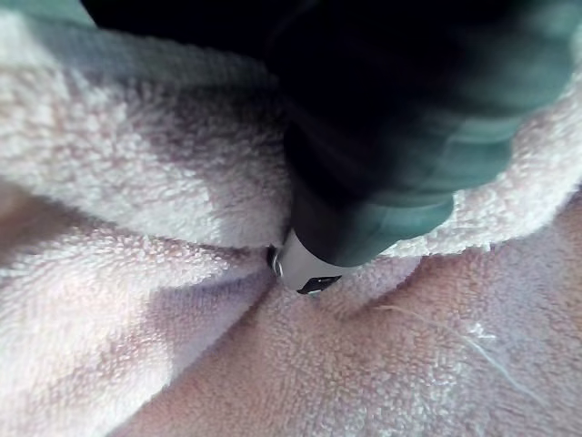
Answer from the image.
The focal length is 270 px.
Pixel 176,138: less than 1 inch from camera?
Nope
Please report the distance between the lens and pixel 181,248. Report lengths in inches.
Roughly 3.3 inches
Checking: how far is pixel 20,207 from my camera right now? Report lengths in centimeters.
Roughly 8.5 centimeters
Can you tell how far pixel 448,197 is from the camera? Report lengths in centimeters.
Roughly 7.2 centimeters
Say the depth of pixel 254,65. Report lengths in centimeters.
Roughly 7.8 centimeters
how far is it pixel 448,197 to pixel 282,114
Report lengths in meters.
Roughly 0.053 meters
